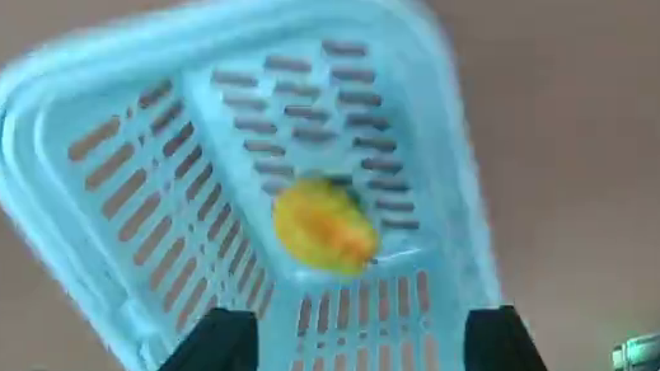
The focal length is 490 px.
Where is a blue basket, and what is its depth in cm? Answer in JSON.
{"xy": [148, 135], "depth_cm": 33.4}
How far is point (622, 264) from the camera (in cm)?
50.4
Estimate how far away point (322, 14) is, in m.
0.204
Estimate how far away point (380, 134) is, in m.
0.422
